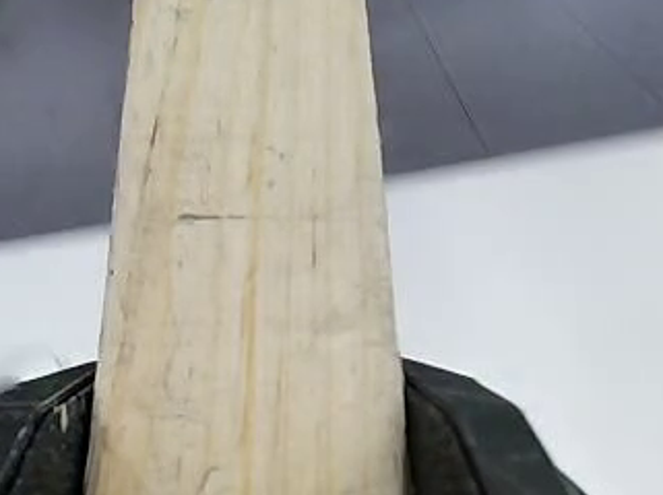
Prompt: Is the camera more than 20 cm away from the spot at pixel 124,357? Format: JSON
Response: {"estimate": false}

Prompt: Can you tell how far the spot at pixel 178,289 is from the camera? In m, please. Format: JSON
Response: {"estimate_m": 0.087}

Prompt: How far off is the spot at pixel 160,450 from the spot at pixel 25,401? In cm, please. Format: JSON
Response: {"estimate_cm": 1.7}

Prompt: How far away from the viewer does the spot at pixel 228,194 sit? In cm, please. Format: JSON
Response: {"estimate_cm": 9.6}

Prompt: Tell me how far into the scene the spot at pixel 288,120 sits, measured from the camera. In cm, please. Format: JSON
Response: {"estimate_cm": 10.4}

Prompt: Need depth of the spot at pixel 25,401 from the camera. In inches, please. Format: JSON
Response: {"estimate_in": 2.8}

